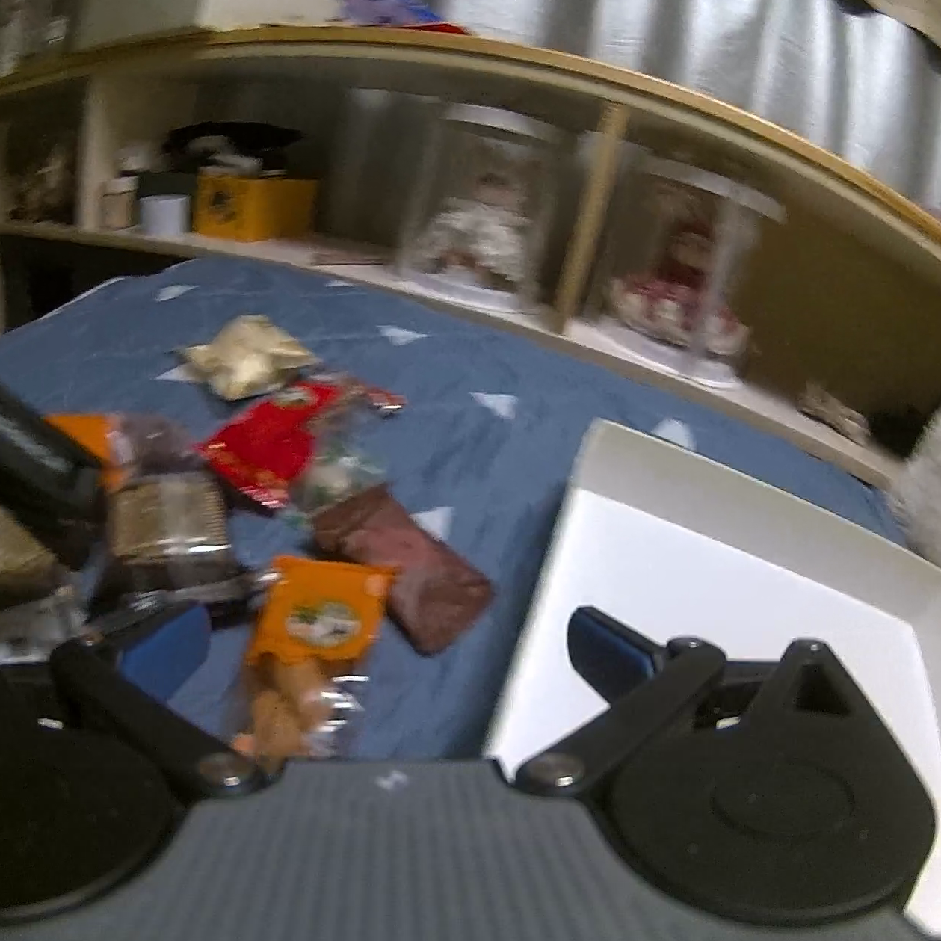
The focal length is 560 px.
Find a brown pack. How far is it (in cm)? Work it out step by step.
Position in the image: (406, 564)
Endpoints: (334, 505), (467, 629)
Apparent span = sqrt((467 - 334)^2 + (629 - 505)^2) = 182 px
Actual span: about 9.0 cm
Distance from the camera = focal length * actual span / apparent span = 560 * 9.0 / 182 = 27.7 cm
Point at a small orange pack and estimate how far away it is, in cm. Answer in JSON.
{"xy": [317, 631], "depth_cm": 20.8}
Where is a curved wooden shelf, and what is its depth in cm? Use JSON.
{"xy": [466, 63], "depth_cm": 42.8}
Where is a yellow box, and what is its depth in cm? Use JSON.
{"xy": [250, 205], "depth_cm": 65.7}
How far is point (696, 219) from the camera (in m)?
0.51
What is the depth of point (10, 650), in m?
0.15
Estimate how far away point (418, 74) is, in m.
0.51
